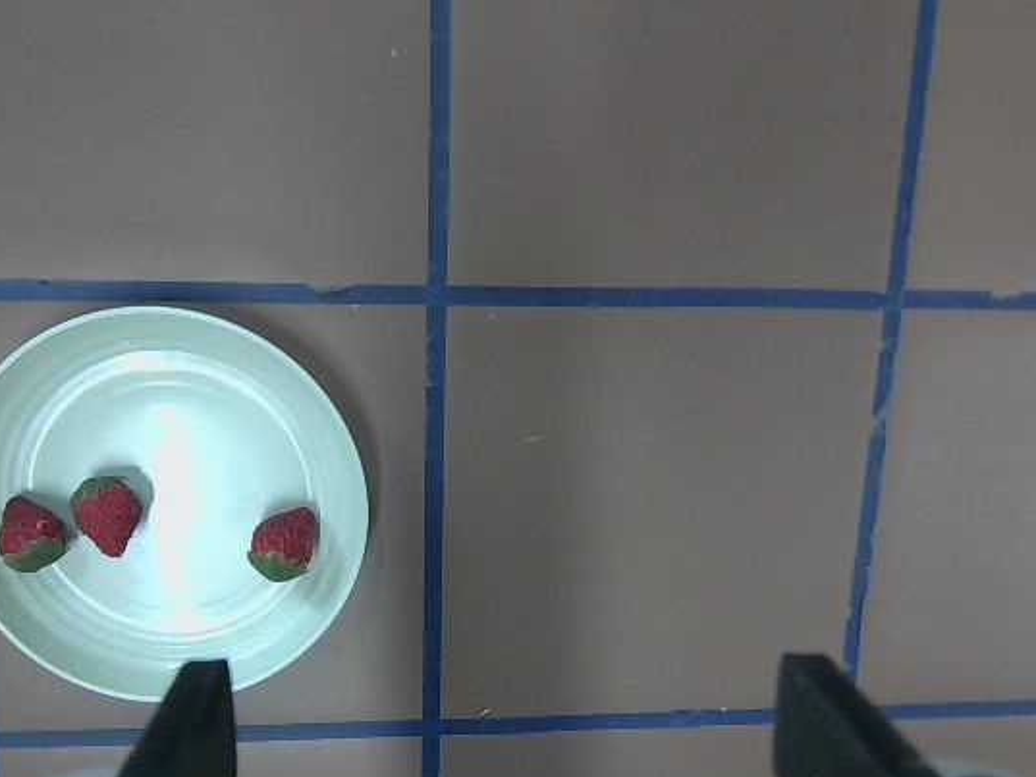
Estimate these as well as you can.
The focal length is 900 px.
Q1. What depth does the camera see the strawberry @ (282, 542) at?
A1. 43.4 cm.

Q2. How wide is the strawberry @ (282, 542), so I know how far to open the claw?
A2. 3.0 cm.

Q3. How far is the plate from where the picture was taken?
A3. 44.0 cm.

